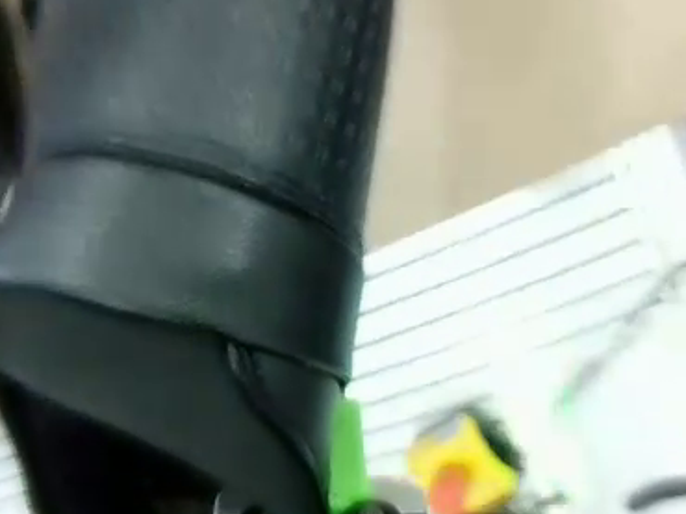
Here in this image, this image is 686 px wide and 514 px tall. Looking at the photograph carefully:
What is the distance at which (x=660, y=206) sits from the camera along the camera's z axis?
0.54 metres

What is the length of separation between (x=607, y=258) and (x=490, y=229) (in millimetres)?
108

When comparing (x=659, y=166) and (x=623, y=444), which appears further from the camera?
(x=659, y=166)

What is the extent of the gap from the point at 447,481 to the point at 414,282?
0.18 meters

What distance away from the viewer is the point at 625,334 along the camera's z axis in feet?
1.88

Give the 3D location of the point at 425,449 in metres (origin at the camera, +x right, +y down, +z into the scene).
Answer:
(0.078, 0.179, 0.609)

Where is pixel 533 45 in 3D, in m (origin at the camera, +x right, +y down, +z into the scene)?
(0.121, -0.133, 0.402)

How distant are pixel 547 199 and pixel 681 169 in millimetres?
121

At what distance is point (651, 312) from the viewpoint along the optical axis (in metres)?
0.56

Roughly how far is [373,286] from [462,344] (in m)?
0.10

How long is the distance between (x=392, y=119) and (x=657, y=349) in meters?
0.32

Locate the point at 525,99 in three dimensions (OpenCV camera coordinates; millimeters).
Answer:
(117, -100, 414)

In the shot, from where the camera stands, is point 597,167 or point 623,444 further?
point 597,167

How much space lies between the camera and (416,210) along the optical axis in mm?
455

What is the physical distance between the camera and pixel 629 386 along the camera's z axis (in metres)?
0.54

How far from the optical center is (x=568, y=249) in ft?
1.87

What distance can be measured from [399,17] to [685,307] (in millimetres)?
358

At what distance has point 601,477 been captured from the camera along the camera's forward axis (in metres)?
0.47

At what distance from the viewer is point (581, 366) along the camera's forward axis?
1.950 feet

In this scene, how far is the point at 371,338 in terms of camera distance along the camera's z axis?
2.112 feet
